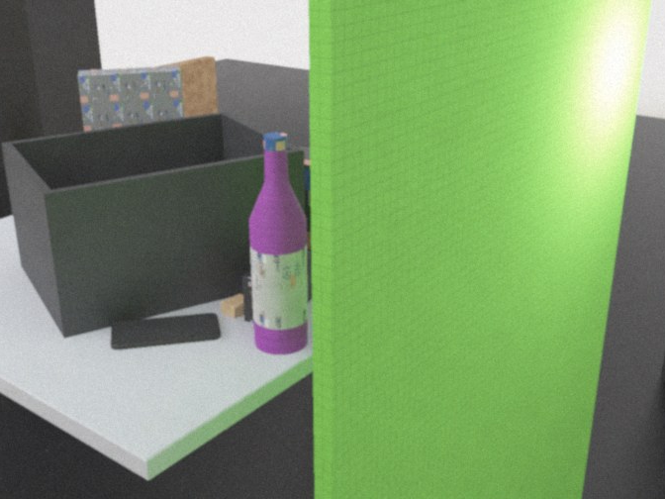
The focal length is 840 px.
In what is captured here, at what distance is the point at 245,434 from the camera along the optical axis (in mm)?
2261

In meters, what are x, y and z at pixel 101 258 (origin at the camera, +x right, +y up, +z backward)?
(-0.330, -0.013, -1.183)

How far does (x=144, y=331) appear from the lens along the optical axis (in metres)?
1.198

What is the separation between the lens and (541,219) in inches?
38.55

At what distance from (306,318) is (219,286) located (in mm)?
202

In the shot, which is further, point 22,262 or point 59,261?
point 22,262

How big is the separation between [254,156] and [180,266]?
20.1 cm

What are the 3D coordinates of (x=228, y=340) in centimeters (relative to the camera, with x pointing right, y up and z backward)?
(-14.9, -13.0, -119.1)

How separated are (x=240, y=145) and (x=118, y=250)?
1.199 ft

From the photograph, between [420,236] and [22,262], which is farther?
[22,262]

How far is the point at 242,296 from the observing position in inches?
50.22

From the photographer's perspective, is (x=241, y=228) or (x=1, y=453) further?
(x=1, y=453)

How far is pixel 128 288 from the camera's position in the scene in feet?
4.003

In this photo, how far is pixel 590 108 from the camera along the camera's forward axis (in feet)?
3.343

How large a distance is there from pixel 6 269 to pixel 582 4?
1.014 metres

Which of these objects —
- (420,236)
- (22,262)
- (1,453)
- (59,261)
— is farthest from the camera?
(1,453)

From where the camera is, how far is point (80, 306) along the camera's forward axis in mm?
1191

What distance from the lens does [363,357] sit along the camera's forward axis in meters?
0.726

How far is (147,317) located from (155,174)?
222 millimetres

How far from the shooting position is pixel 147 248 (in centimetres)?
121.5

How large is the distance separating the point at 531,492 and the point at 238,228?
57.5cm

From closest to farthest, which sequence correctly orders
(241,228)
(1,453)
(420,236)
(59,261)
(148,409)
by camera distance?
(420,236), (148,409), (59,261), (241,228), (1,453)

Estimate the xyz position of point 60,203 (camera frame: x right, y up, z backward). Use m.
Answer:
(-0.370, 0.063, -1.125)
